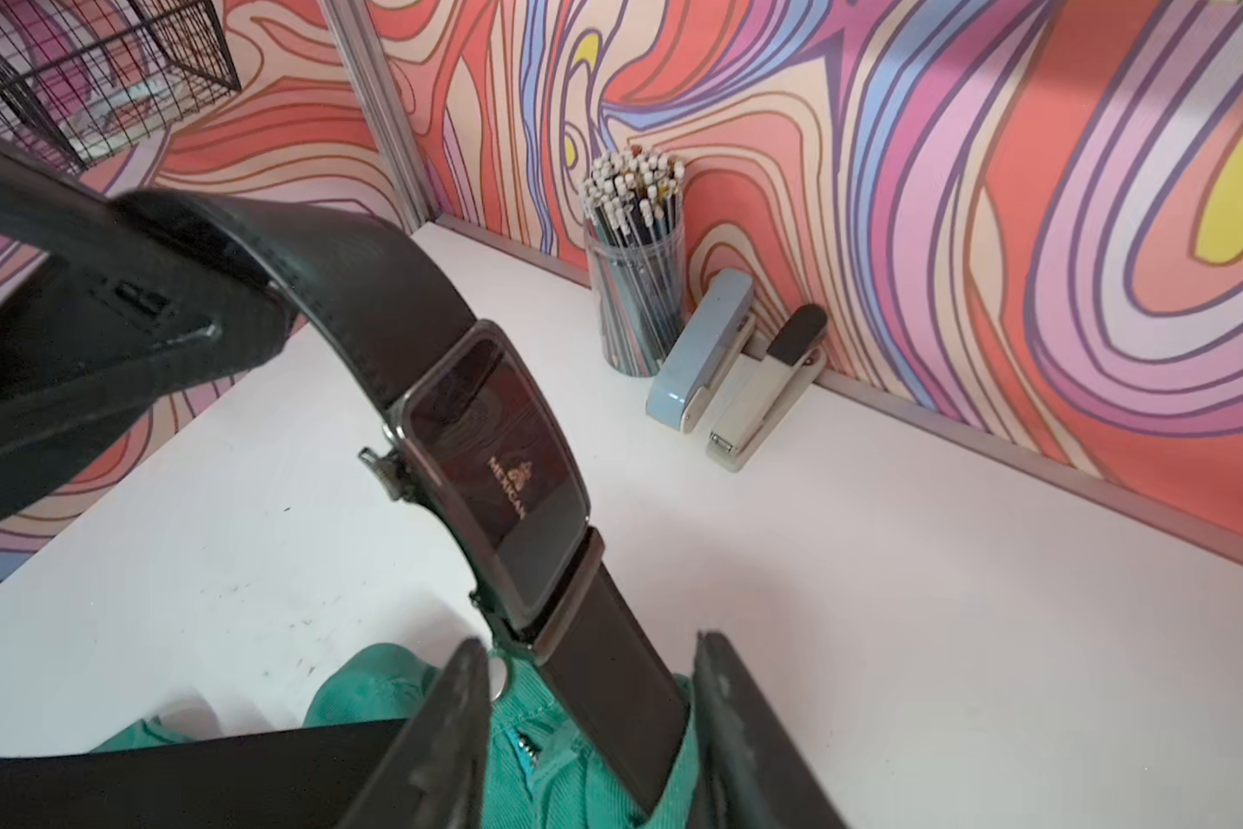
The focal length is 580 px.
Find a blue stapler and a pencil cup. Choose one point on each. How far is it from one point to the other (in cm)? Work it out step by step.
Blue stapler: at (697, 364), depth ≈ 50.4 cm
Pencil cup: at (634, 277), depth ≈ 48.6 cm
Gap across the image ≈ 8.8 cm
Depth gap = 50.4 - 48.6 = 1.8 cm
Total distance = √(gap across the image² + depth gap²) = √(8.8² + 1.8²) = 9.0 cm
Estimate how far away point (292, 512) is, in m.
0.522
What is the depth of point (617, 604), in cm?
19.3
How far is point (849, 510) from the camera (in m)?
0.457
